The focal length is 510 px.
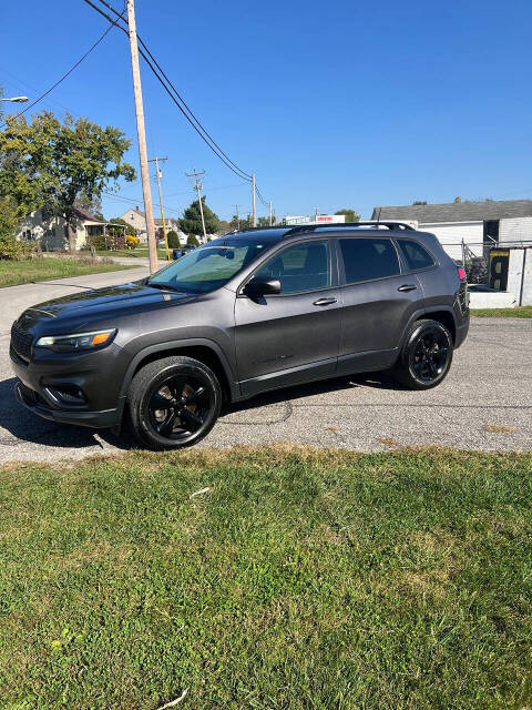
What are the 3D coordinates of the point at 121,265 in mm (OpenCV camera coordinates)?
(-9905, -6110, 35250)

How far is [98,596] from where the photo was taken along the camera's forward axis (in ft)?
7.93

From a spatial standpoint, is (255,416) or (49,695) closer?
(49,695)

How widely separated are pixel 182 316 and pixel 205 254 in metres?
1.37

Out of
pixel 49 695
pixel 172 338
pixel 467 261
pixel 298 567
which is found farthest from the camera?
pixel 467 261

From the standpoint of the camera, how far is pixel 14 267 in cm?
2644

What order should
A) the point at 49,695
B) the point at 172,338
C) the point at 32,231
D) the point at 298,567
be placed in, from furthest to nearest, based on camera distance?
the point at 32,231, the point at 172,338, the point at 298,567, the point at 49,695

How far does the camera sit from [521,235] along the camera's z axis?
1608 inches

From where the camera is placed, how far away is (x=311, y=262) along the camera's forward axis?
15.9 ft

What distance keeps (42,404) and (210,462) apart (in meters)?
1.43

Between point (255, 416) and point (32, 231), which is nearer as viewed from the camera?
point (255, 416)

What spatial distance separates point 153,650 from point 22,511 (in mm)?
1466

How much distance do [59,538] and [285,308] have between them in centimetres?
256

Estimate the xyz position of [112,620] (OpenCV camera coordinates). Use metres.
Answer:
(-0.68, 1.17, 2.27)

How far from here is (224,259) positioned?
4.91m

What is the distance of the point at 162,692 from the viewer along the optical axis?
1.94 m

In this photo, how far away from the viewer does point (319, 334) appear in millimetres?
4711

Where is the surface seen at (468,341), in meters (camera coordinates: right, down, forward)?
(3.29, -0.23, 8.36)

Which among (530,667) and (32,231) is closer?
(530,667)

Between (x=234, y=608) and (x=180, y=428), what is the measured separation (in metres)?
2.06

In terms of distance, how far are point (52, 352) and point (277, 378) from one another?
1.86 meters

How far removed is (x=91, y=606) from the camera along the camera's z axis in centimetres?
235

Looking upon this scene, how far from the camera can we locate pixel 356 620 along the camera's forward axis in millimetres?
2250
